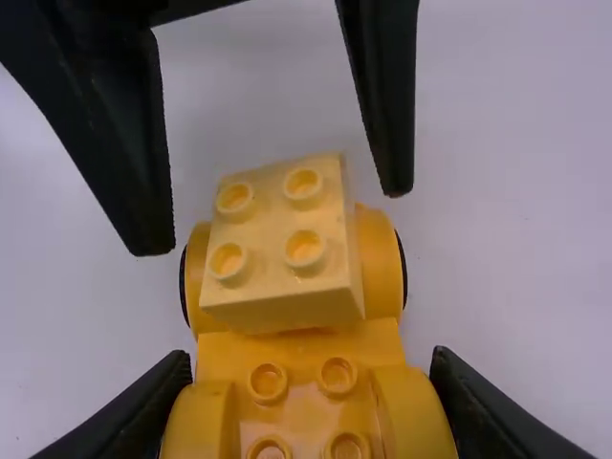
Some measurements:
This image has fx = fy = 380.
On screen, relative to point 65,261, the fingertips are lower.
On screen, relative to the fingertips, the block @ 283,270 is higher.
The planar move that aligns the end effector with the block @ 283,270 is 0.2 inches to the left and 1.3 inches up.
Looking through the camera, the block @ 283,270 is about 3.0 inches away.
